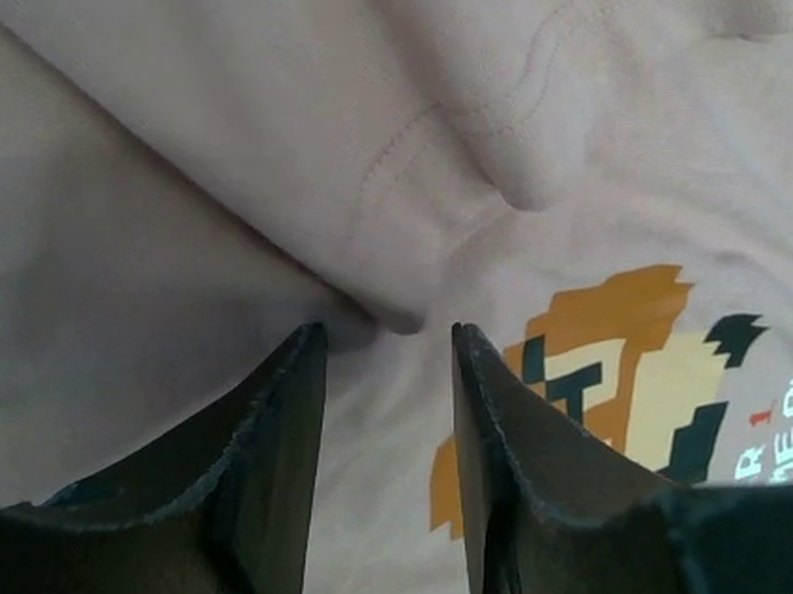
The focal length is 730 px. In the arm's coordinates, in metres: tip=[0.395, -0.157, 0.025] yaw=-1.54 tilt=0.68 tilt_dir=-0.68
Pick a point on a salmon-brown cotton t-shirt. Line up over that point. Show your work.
Salmon-brown cotton t-shirt: pixel (608, 60)
Where the gripper would land: (369, 312)
Offset right in the image: about 0.059 m
Offset up in the image: about 0.050 m
Image right, in the arm's axes = (cos(yaw), sin(yaw)) = (cos(-1.54), sin(-1.54)) = (0.031, -1.000)
Image up, in the arm's axes = (-sin(yaw), cos(yaw)) = (1.000, 0.031)
Move = offset right * image right + offset up * image up = 0.059 * (0.031, -1.000) + 0.050 * (1.000, 0.031) = (0.052, -0.057) m
Goal = tip + move = (0.395, -0.157) + (0.052, -0.057) = (0.447, -0.214) m
Length of the move = sqrt(0.052^2 + (-0.057)^2) = 0.077 m
Lined up before the move (within 0.02 m)? 0.077 >= 0.02, so no
